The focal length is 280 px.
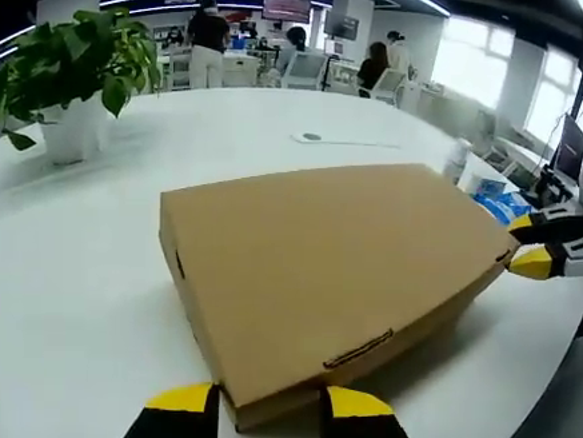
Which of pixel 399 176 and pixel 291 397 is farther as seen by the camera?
pixel 399 176

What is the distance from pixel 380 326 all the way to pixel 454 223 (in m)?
0.14

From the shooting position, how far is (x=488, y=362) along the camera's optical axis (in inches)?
8.09

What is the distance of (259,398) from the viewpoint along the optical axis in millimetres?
87

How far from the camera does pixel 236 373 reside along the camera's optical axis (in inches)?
3.68

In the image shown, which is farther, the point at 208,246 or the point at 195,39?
the point at 195,39

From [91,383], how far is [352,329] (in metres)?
0.19

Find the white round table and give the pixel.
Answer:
(4,297)

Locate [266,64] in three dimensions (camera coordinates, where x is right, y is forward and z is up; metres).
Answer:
(-0.236, 2.674, 1.657)

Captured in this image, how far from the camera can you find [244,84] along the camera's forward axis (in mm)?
2785

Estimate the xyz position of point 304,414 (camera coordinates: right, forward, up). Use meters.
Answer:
(0.012, 0.160, -0.134)

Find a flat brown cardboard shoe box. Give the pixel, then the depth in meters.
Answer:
(338,257), 0.151 meters

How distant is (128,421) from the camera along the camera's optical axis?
0.427 ft

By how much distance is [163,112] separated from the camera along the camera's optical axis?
66.6cm

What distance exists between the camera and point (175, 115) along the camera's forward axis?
646 mm

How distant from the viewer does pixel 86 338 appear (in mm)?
171

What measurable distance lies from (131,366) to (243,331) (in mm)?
130

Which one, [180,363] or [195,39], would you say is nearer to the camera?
[180,363]

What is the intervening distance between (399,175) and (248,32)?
5.89m

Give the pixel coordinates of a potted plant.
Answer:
[71, 70]
